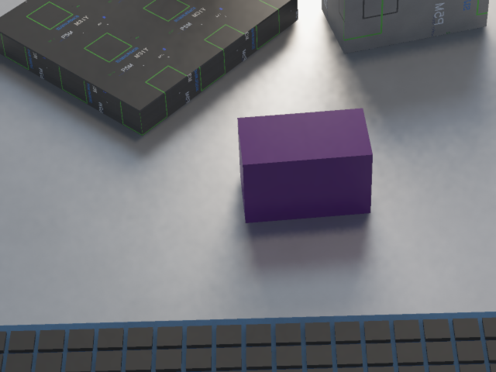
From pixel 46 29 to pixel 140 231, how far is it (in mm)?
223

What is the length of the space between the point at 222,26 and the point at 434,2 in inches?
6.66

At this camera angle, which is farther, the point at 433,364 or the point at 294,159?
the point at 294,159

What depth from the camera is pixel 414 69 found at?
1134mm

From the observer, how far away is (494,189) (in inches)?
40.61

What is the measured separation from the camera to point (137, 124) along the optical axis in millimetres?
1081

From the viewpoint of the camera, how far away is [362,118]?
1007mm

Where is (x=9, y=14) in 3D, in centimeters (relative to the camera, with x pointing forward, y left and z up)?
(116.2, 19.3, 13.9)

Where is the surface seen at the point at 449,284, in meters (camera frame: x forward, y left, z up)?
(0.966, -0.136, -0.067)

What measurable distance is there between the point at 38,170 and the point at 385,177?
10.09 inches

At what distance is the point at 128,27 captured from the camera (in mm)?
1144

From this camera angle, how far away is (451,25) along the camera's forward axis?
1.159 metres

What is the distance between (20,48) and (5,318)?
10.51 inches

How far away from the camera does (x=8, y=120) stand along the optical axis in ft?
3.625

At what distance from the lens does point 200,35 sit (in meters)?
1.133

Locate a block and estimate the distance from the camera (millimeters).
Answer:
(304, 165), 981 millimeters

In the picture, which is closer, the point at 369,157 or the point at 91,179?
the point at 369,157

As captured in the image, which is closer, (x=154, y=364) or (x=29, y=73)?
(x=154, y=364)
